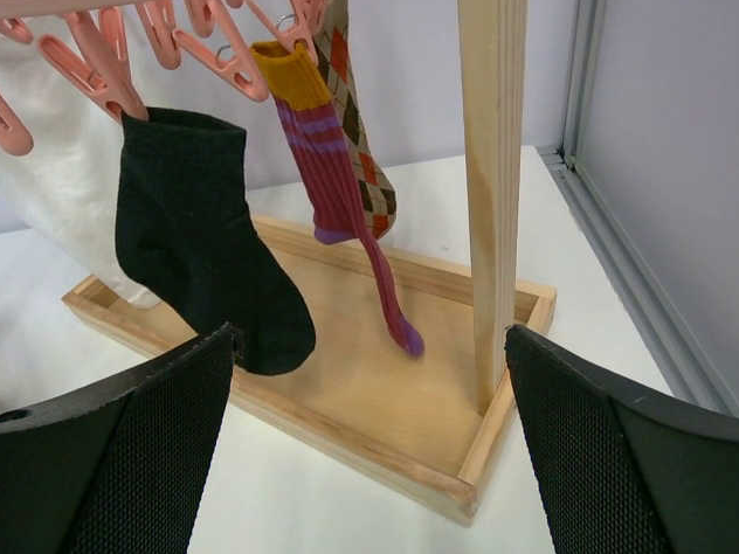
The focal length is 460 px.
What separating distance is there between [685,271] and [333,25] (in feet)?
1.435

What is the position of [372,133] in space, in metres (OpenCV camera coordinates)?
(0.005, -0.238, 0.760)

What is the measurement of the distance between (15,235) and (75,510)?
101.1cm

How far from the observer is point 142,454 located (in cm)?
9.0

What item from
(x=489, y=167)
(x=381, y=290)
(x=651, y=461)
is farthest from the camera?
(x=381, y=290)

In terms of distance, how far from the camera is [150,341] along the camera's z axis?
0.519 metres

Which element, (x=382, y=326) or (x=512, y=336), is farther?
(x=382, y=326)

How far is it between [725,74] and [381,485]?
47.6cm

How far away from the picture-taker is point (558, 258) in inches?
22.27

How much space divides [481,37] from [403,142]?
22.74 inches

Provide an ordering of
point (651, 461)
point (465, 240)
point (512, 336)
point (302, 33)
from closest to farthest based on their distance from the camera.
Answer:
point (651, 461), point (512, 336), point (302, 33), point (465, 240)

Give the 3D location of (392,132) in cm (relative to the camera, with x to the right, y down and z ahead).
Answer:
(3.8, -23.9, 75.8)

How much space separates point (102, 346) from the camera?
0.599 m

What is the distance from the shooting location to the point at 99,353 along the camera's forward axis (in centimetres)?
59.1

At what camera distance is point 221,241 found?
0.295m

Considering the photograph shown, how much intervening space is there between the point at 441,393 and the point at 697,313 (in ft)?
0.933

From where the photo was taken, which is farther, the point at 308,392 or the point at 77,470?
the point at 308,392

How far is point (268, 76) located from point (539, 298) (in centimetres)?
32.5

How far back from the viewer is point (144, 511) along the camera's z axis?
0.092 meters

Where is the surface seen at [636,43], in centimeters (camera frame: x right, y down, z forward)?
(31.7, -27.7, 53.3)

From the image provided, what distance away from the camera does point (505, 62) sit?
0.714 feet

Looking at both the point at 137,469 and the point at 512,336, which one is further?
the point at 512,336

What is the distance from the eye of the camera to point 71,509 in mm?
70
